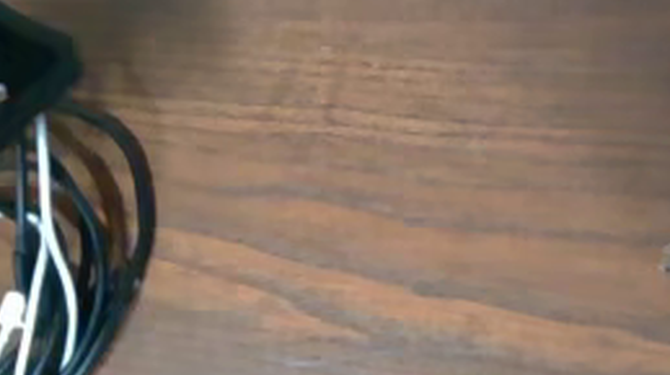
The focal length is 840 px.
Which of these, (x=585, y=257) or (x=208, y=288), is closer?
(x=585, y=257)

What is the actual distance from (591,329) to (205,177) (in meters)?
0.16

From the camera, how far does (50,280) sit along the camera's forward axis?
13.09 inches

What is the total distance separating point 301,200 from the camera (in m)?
0.34

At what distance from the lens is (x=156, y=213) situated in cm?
35.0

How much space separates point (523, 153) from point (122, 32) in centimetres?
18.2

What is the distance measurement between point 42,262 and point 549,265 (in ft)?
0.64

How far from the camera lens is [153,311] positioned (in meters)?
0.34

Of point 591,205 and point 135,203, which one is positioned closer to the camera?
point 591,205

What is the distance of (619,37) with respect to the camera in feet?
1.08

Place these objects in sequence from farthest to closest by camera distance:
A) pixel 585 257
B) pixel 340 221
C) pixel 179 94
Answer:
pixel 179 94
pixel 340 221
pixel 585 257

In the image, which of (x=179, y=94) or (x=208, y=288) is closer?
(x=208, y=288)

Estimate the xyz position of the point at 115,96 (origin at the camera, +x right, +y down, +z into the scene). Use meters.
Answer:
(-0.098, -0.040, 0.370)

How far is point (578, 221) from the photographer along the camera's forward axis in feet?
1.03

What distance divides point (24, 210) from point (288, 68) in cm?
12.5

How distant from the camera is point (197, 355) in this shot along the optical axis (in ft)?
1.08

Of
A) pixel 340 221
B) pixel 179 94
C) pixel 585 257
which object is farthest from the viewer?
pixel 179 94

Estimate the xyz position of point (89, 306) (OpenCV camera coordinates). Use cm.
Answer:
(-10.2, 4.9, 33.7)

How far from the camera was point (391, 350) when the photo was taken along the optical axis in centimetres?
31.5

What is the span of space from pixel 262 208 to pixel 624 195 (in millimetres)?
134

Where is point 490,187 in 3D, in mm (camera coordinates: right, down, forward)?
(56, 1, 325)

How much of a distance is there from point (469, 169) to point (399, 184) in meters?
0.03

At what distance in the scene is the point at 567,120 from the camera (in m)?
0.33
